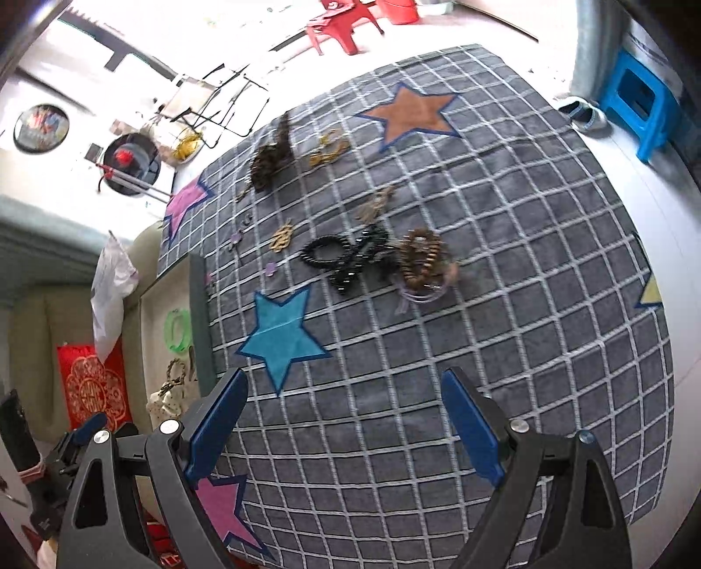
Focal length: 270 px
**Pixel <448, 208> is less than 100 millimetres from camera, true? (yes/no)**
No

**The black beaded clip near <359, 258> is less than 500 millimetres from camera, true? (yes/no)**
Yes

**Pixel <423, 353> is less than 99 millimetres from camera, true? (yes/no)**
No

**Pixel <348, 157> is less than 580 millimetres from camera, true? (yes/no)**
Yes

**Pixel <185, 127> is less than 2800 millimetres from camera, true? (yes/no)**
Yes

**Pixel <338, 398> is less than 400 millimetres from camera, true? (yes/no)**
Yes

